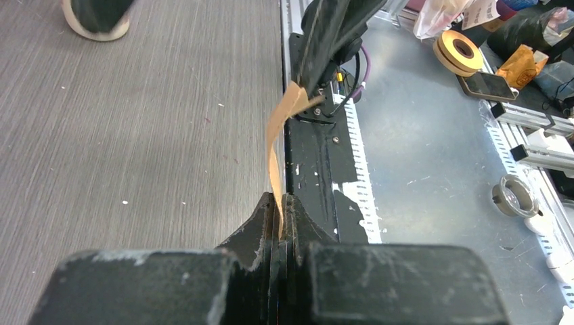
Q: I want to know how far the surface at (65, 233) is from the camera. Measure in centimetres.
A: 29.0
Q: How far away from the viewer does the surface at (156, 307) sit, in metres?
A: 0.030
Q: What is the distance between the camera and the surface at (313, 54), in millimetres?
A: 95
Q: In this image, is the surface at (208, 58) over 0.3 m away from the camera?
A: Yes
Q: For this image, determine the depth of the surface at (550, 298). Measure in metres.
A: 0.462
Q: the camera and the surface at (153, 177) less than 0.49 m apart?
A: Yes
